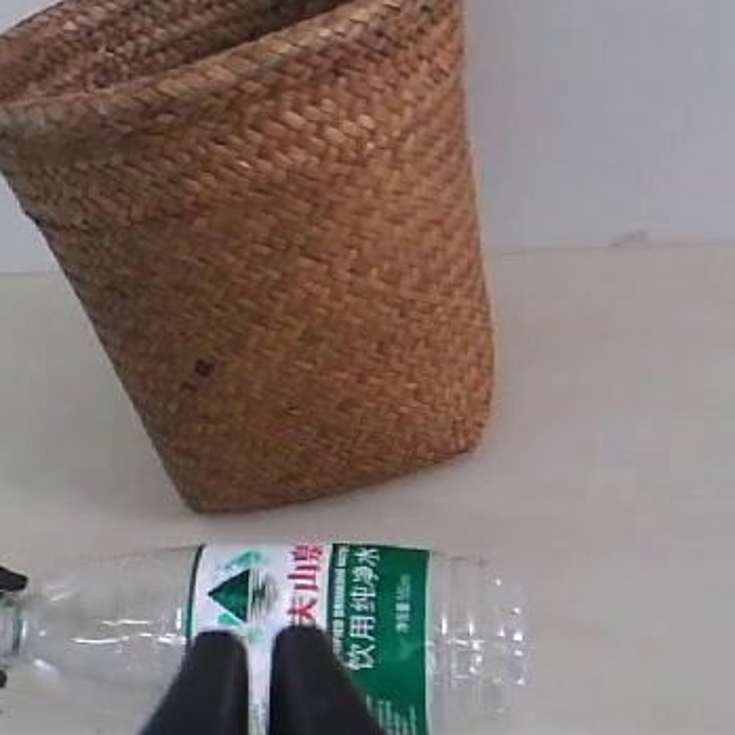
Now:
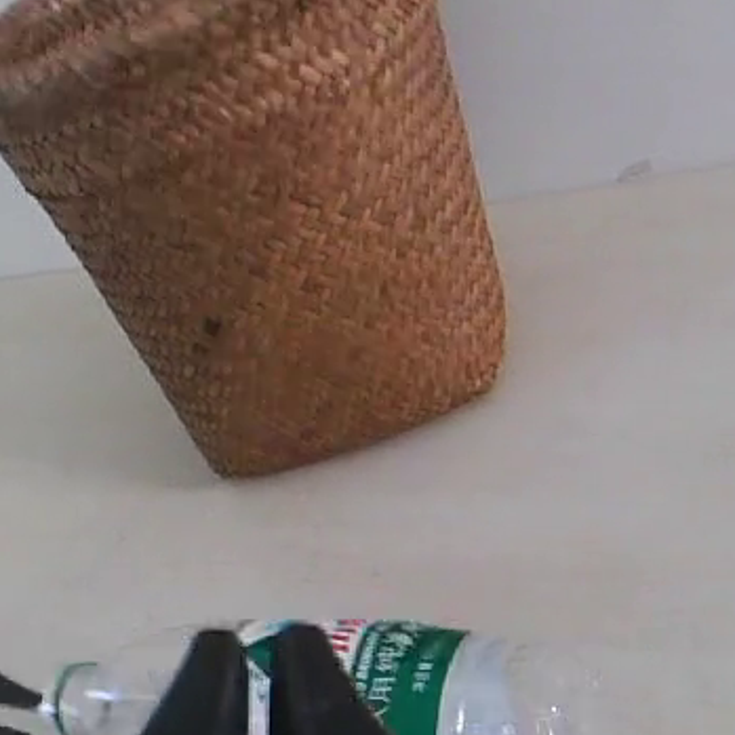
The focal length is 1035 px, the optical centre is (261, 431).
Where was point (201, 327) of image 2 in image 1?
[191, 367]
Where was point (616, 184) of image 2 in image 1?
[604, 247]
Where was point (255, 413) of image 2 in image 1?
[239, 456]
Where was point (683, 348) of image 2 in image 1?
[664, 424]
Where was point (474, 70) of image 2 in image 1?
[477, 122]
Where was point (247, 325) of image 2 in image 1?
[240, 369]
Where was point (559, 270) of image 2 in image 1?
[543, 329]
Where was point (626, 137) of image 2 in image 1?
[619, 204]
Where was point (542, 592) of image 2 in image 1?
[515, 666]
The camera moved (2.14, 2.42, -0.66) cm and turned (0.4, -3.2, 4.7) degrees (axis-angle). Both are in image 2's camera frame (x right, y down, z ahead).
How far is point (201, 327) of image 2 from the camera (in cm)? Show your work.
Match in image 1: (191, 367)
Lens distortion: small
With the camera's turn undone = (191, 367) rotated by (-0.4, 3.2, -4.7) degrees = (244, 378)
Shift in y = 378 - 327 = 51 px
Pixels from centre = 378 - 431 = -53 px
Depth = (focal length * move down - pixels from centre * move ahead) / shift = (1035 * 2.42 - (-53) * (-0.66)) / 51 = (2504.7 - 34.98) / 51 = 2469.72 / 51 = 48.4 cm
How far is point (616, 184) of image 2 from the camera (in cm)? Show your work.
Match in image 1: (604, 247)
Lens distortion: small
With the camera's turn undone = (604, 247) rotated by (-0.4, 3.2, -4.7) degrees = (652, 220)
Shift in x = 652 - 616 = 36 px
Pixels from centre = 652 - 261 = 391 px
Depth = (focal length * move right - pixels from centre * move ahead) / shift = (1035 * 2.14 - 391 * (-0.66)) / 36 = (2214.9 - (-258.06)) / 36 = 2472.96 / 36 = 68.7 cm
